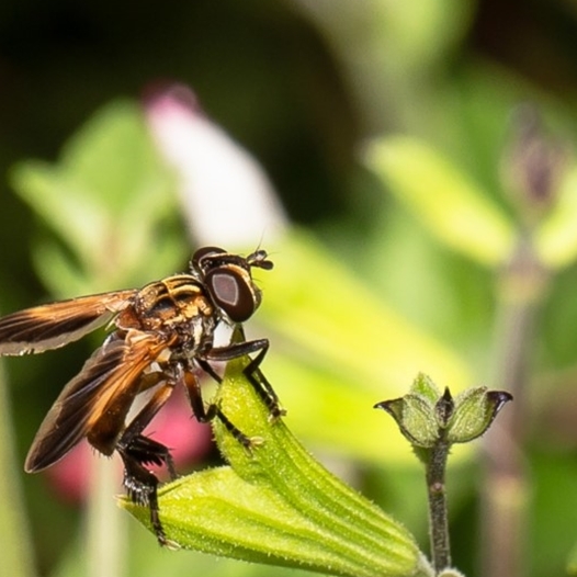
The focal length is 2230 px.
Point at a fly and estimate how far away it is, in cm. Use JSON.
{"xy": [138, 362], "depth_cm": 8.8}
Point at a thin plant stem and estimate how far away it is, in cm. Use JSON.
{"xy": [438, 506], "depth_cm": 6.9}
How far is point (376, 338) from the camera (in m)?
0.118
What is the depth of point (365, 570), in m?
0.072
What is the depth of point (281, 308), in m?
0.118
